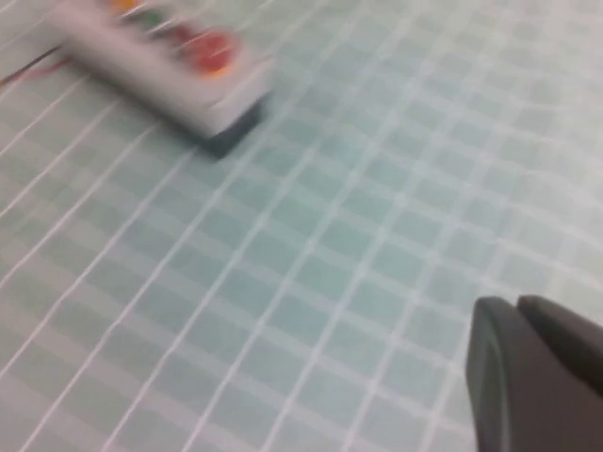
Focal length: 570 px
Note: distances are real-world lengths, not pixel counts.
> Find the distance between point 129,288 and point 412,313. Reply in plain English.
About 0.22 meters apart.
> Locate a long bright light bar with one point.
I don't see any long bright light bar in this image.
> Can you estimate how far point 440,186 is from the blurred box near 166,71? Reply in plain English.
About 0.26 meters.
